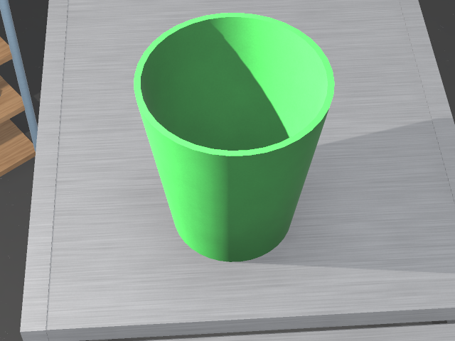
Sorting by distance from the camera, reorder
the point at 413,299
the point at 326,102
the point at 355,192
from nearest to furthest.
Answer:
the point at 326,102 < the point at 413,299 < the point at 355,192

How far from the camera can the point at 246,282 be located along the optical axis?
1.529ft

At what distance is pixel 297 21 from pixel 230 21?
0.153 metres

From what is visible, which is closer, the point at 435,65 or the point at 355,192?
the point at 355,192

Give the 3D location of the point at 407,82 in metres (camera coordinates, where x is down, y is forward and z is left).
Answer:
(-0.053, 0.555, -0.108)

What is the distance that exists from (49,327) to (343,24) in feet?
0.886

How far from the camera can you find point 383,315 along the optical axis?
0.458 m

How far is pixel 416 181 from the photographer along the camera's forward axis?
50.7cm

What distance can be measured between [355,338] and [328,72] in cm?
13.6

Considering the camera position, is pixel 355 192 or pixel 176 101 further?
pixel 355 192

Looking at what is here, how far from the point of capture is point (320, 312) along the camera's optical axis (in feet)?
1.494

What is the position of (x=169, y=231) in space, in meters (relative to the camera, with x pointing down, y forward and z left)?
(0.032, 0.486, 0.030)

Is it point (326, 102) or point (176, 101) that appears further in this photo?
point (176, 101)

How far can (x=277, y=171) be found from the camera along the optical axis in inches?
16.02

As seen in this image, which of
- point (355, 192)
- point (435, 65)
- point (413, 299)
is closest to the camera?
point (413, 299)

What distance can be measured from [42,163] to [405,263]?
204 mm

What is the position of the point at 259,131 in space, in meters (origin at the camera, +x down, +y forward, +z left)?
(-0.021, 0.487, -0.017)

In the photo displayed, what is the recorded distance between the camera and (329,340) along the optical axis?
0.462m

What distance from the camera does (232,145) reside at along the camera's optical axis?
498mm

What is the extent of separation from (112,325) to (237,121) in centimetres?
12.3

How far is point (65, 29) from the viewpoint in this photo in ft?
1.913

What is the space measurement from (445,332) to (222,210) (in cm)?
13.3

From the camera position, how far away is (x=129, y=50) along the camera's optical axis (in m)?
0.572
